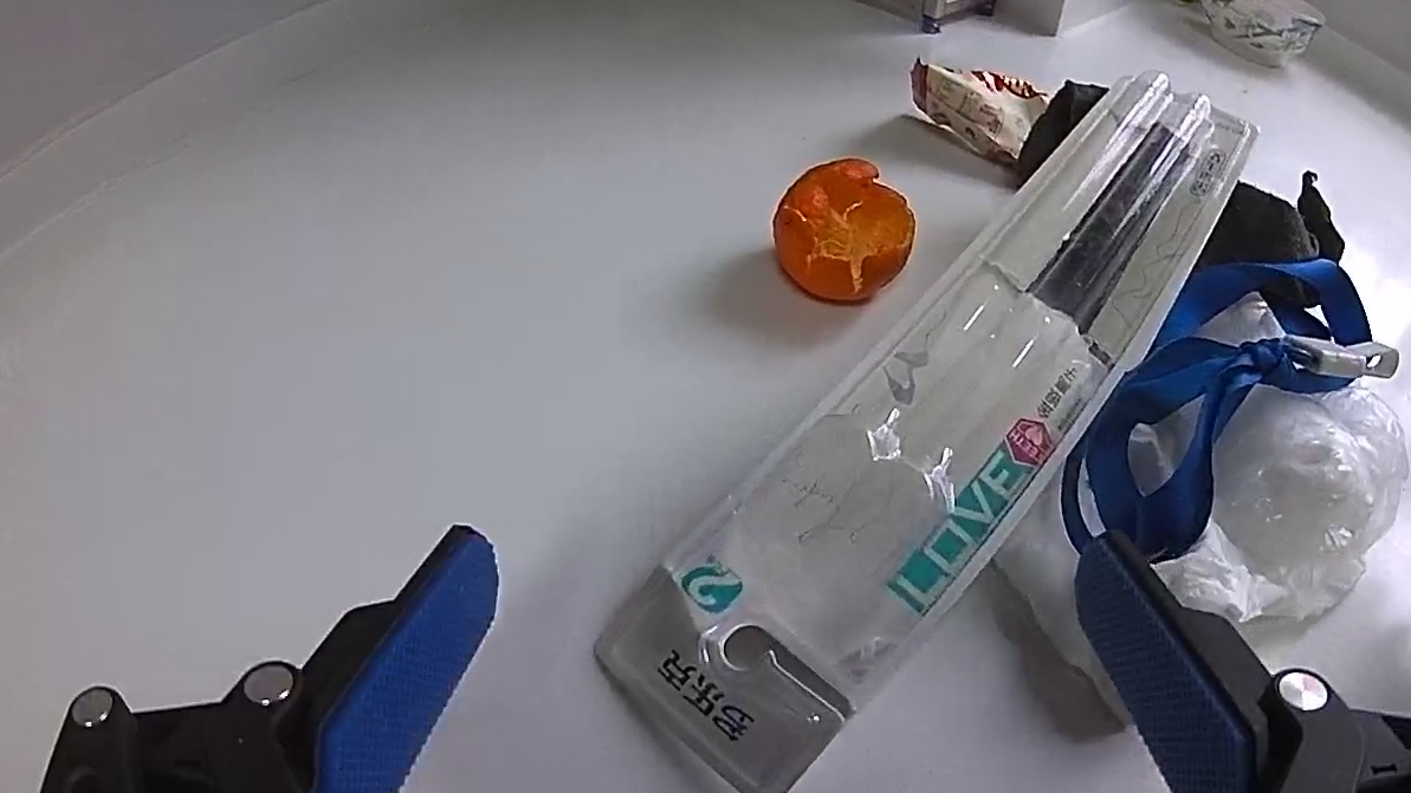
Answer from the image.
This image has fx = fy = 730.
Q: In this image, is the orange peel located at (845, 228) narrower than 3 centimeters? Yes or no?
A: No
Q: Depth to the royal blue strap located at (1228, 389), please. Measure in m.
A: 0.147 meters
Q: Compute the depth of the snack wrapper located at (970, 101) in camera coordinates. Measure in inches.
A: 10.9 inches
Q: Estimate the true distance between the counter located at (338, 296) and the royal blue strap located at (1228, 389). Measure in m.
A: 0.261 meters
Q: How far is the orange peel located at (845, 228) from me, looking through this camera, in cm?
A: 20.9 centimeters
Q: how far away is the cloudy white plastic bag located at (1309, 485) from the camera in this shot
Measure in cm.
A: 13.2 centimeters
